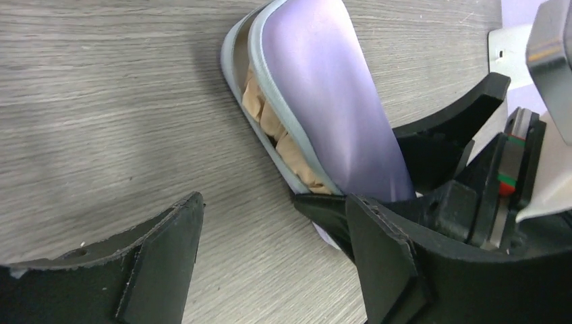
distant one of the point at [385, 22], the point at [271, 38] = the point at [385, 22]
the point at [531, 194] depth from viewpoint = 0.112m
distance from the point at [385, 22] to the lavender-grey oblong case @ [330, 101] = 0.205m
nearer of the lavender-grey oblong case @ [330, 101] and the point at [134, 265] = the point at [134, 265]
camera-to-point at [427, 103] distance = 0.361m
